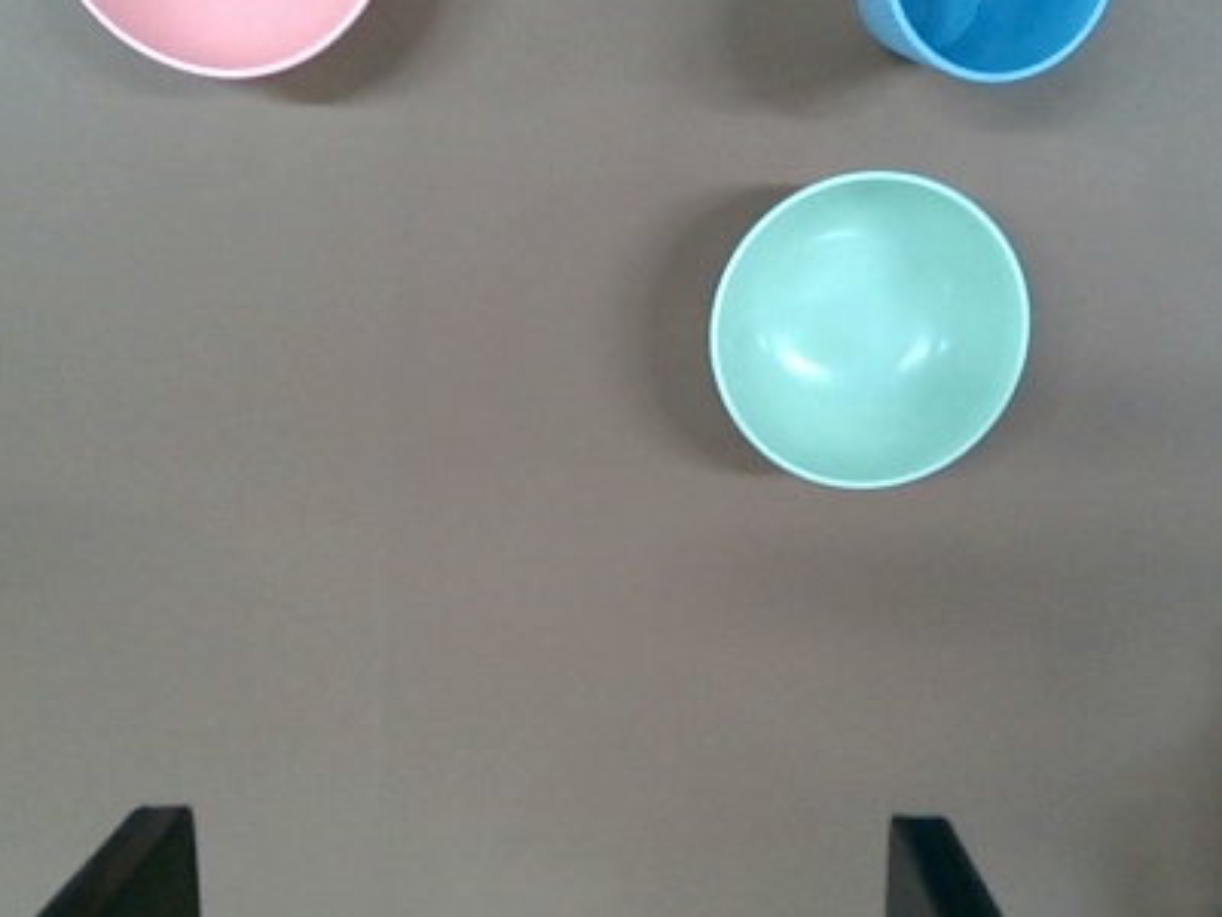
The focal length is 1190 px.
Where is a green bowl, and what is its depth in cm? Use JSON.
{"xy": [872, 313], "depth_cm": 54.3}
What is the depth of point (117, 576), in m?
0.565
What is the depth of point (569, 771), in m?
0.598
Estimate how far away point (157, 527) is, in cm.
56.0
